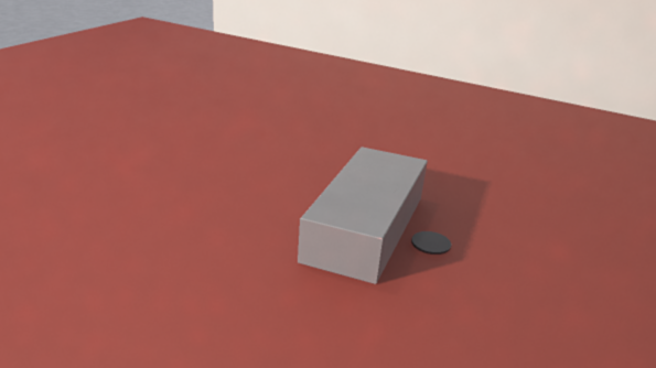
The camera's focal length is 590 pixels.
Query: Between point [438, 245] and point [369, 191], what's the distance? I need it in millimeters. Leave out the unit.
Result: 52
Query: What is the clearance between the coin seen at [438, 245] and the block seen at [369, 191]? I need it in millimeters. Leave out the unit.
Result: 7
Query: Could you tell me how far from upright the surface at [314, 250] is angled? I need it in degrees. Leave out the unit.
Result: 0
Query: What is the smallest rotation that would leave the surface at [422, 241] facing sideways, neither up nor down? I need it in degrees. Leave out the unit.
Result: 89
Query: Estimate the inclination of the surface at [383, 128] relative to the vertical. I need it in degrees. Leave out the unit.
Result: 90
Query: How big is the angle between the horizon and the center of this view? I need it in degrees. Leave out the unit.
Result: 27
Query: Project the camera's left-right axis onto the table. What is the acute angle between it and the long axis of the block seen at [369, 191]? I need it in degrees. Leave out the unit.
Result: 70
